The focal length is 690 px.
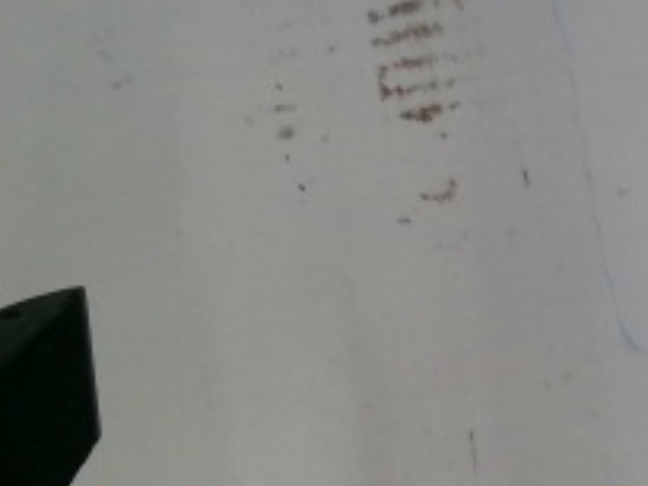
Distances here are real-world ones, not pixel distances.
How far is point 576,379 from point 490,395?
0.111 feet

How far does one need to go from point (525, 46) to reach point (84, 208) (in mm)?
187

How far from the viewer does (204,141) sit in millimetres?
273

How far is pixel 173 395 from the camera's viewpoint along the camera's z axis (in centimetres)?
25.5

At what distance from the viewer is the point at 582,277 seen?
268 millimetres

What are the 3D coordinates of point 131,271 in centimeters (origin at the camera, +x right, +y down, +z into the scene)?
(-7.3, 1.1, 26.3)

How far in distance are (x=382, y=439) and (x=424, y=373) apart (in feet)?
0.10

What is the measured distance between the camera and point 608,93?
282mm

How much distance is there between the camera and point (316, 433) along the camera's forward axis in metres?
0.25

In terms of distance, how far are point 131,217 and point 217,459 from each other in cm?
9.7

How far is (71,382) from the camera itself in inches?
3.52

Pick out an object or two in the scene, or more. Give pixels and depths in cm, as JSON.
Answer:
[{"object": "stained white sheet", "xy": [366, 379], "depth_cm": 25.8}]

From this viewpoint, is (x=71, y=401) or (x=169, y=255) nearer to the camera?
(x=71, y=401)

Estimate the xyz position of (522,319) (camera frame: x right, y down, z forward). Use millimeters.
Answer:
(76, 29, 264)

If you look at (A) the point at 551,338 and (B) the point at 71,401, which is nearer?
(B) the point at 71,401

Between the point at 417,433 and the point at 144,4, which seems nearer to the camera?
the point at 417,433

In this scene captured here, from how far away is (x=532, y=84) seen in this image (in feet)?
0.92

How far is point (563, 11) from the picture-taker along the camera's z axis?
288 mm
